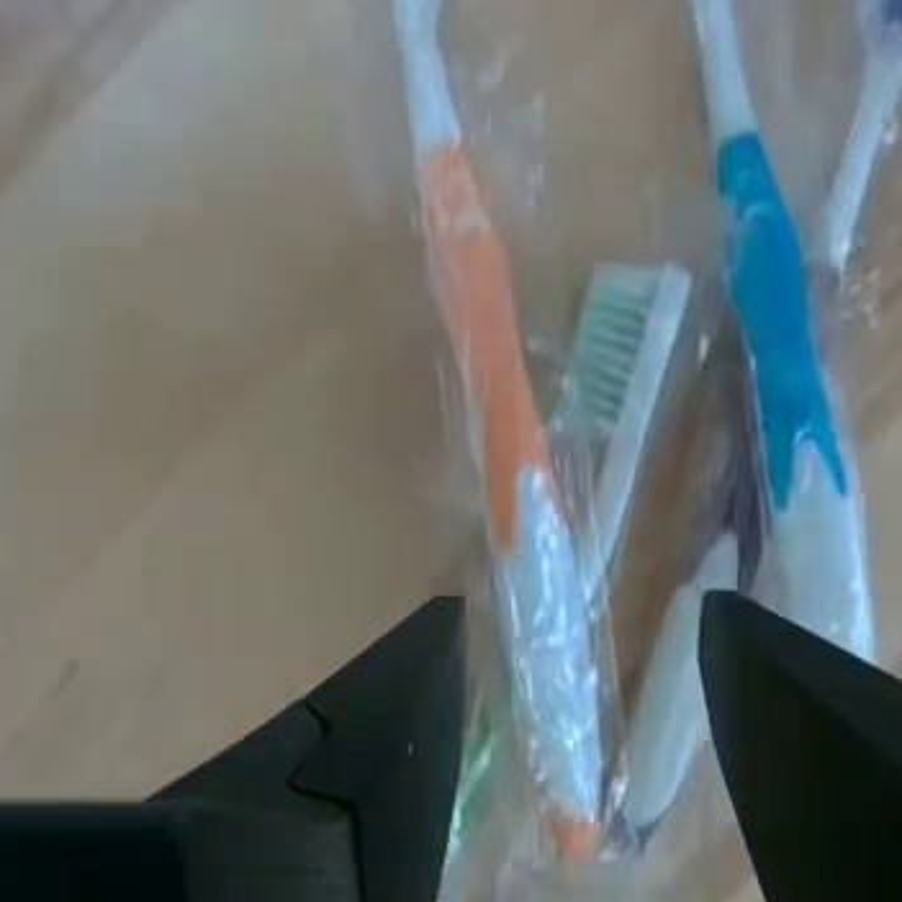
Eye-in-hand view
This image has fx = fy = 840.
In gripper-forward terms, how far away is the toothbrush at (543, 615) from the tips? 0.032 m
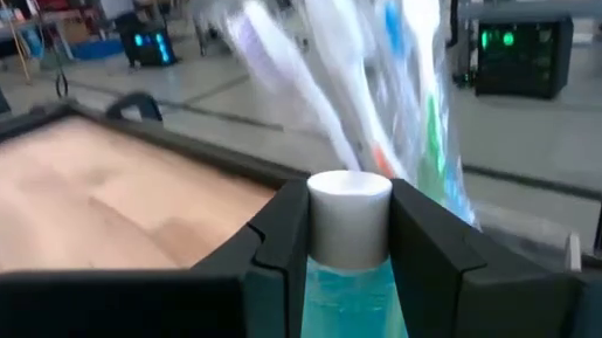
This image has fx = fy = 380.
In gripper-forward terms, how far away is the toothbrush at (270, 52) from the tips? 0.037 m
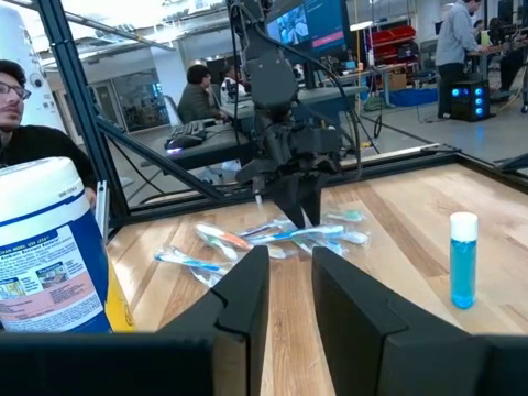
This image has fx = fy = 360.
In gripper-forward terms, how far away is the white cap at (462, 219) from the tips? 0.202 m
